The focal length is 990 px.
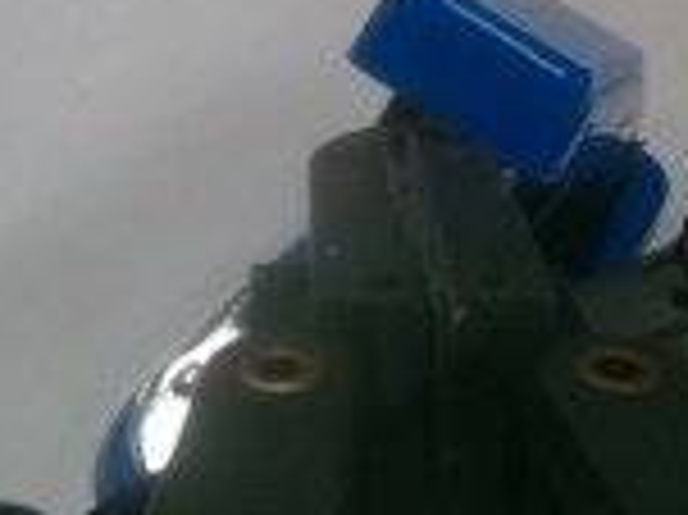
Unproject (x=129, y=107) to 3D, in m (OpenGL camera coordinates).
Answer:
(-0.046, 0.033, -0.210)

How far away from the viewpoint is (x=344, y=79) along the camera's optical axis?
22.9cm

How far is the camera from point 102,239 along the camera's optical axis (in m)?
0.19

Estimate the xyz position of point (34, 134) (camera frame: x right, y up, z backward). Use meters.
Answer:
(-0.064, 0.026, -0.201)

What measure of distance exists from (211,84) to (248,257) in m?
0.05

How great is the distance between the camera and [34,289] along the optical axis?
0.595ft

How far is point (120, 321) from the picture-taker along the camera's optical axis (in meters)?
0.18

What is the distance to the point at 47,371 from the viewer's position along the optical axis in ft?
0.57

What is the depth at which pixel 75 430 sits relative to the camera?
16.8cm

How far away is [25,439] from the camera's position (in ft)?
0.54

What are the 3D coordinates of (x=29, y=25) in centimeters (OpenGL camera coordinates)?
(-7.2, 5.3, -21.8)

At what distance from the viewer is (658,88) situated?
0.25 meters

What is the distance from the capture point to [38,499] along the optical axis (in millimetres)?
161
